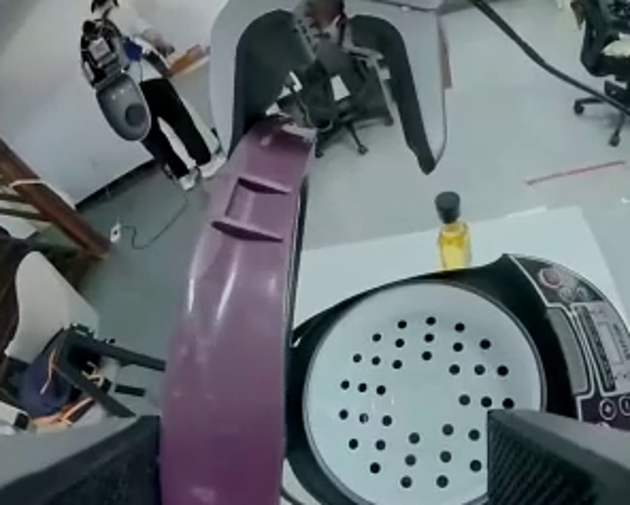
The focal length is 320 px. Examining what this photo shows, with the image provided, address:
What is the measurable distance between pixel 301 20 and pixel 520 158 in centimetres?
189.9

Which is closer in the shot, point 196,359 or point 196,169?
point 196,359

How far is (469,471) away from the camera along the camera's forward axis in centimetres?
24.4

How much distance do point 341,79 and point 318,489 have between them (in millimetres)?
2169

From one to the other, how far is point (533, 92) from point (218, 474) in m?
2.67

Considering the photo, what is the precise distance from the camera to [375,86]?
2.18 m

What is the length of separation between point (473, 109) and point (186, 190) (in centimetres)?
232.1

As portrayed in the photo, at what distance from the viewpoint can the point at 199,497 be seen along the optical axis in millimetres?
64

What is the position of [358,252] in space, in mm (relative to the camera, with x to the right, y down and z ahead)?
(95, 0, 688)

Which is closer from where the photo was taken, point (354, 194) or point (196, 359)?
point (196, 359)

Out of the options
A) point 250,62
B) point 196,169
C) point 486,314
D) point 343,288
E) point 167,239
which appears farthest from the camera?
point 196,169

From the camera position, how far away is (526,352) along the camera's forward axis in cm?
25.6

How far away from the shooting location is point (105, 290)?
221.8 centimetres

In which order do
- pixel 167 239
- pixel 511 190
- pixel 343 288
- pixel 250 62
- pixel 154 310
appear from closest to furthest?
pixel 250 62
pixel 343 288
pixel 511 190
pixel 154 310
pixel 167 239

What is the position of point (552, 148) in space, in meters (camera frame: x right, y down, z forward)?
(1.351, -0.605, 1.537)

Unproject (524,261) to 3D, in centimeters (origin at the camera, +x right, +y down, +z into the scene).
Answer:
(21.0, 0.8, 28.6)

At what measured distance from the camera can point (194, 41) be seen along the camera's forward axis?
90.76 inches

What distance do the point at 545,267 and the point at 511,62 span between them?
9.379 feet

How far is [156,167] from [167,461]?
3.76 metres

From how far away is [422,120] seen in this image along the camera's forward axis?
156mm

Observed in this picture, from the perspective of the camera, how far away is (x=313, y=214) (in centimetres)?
208.5

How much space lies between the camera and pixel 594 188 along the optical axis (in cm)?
127.3
